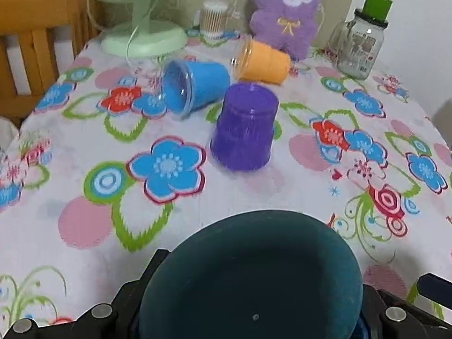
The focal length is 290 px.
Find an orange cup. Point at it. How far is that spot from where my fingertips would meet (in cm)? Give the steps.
Where the fingertips would meet: pixel (245, 254), depth: about 13.1 cm
Orange cup: pixel (261, 63), depth: about 41.2 cm
Forward = object depth - fingertip depth = 41.2 - 13.1 = 28.1 cm
Right of the fingertips: about 2.3 cm
Down from the fingertips: about -21.1 cm
Straight-line distance = sqrt(forward^2 + right^2 + down^2) = sqrt(28.1^2 + 2.3^2 + (-21.1)^2) = 35.2 cm
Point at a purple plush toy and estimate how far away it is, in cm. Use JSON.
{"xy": [286, 3], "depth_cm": 47.6}
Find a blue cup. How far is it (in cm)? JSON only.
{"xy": [194, 87], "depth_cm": 32.2}
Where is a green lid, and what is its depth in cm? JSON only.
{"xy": [377, 7], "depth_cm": 44.0}
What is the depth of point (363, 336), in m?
0.07
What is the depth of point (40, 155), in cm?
27.6
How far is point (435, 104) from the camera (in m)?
0.78
